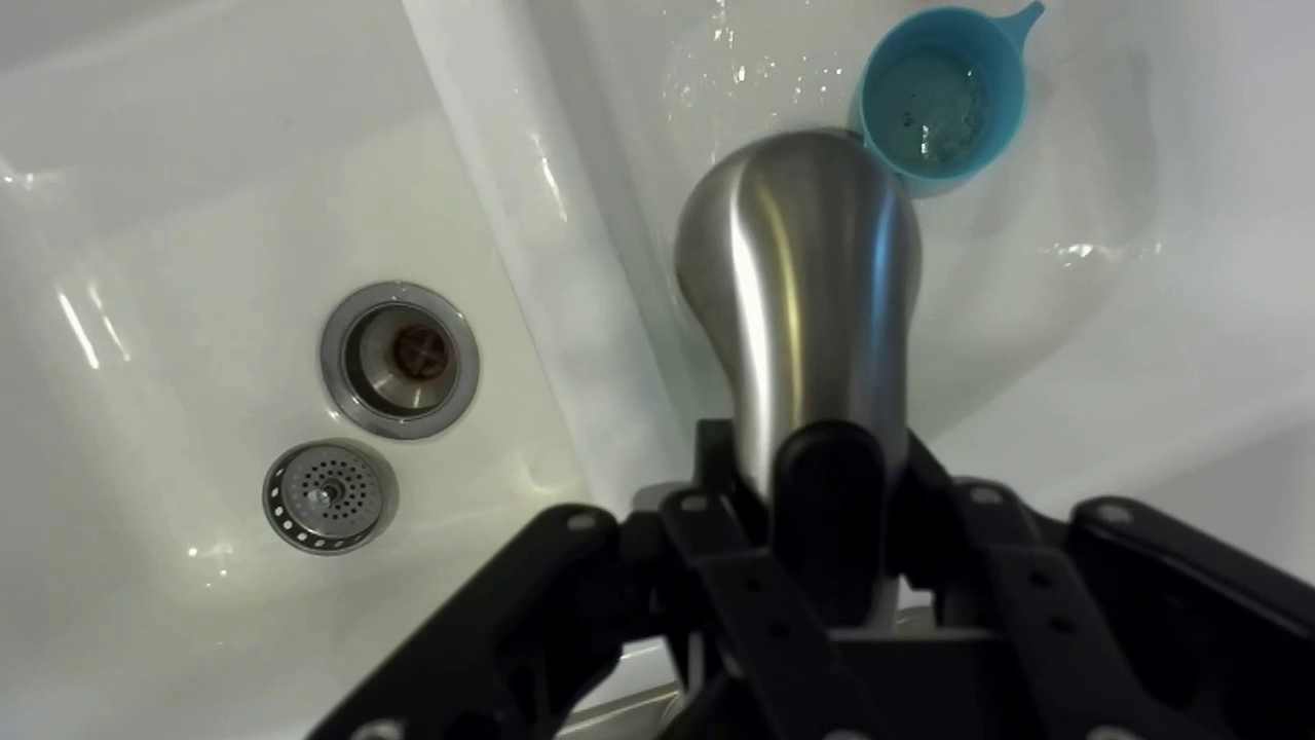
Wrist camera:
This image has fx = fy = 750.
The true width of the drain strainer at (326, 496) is 0.086 m.
